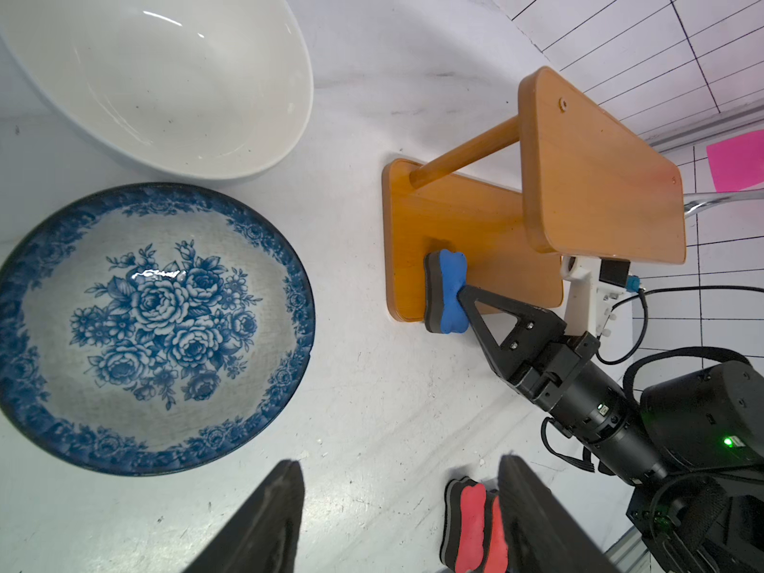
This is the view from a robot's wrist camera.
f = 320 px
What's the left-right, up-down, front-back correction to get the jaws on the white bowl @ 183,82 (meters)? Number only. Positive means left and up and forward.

[0.124, 0.104, 0.162]

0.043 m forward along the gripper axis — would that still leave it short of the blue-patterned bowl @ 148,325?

yes

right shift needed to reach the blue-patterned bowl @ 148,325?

no

